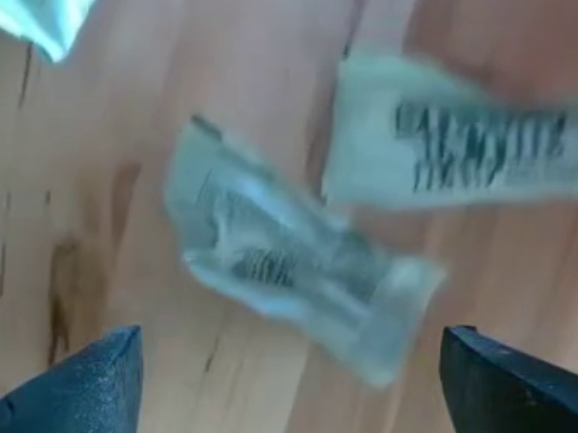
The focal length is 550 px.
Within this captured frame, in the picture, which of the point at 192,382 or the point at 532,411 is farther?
the point at 192,382

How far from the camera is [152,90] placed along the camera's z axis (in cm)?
11.1

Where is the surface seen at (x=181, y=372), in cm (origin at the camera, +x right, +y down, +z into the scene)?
(-2.3, 3.3, 11.3)

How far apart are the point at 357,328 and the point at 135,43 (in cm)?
7.3

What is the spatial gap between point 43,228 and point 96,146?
0.020 m

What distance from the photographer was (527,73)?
120 millimetres

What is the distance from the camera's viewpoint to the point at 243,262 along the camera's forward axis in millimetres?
111

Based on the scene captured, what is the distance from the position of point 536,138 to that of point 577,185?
14mm

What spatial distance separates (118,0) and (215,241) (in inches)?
2.02

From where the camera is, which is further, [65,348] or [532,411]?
[65,348]

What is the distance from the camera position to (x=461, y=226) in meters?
0.119

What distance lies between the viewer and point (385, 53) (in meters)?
0.116

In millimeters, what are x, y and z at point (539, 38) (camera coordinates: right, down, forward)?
(51, -37, 120)

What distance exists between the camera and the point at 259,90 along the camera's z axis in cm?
11.3

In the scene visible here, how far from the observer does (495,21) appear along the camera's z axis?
4.68 inches

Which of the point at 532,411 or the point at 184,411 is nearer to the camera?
the point at 532,411

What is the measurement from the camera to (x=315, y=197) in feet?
0.378

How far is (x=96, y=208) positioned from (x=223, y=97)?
0.112 feet

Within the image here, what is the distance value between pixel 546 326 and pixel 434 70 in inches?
2.35

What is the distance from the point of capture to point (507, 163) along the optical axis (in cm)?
11.8

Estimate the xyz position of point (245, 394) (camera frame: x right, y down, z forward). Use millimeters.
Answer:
(-9, 38, 115)
